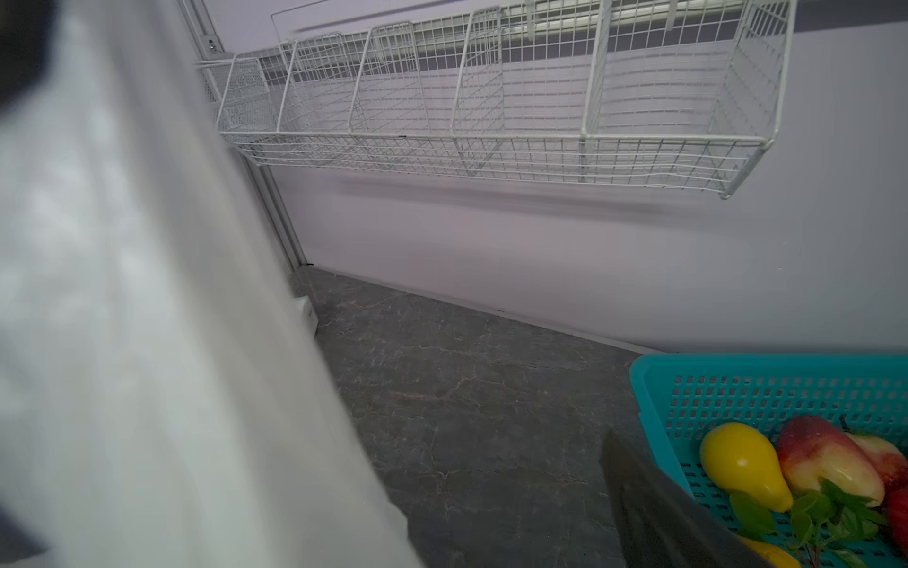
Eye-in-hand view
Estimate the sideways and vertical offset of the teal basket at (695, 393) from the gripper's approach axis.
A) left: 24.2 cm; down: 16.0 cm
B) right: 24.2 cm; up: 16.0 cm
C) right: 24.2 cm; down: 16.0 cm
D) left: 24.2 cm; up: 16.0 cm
C

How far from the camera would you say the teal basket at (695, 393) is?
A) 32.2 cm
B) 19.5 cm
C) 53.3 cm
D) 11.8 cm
A

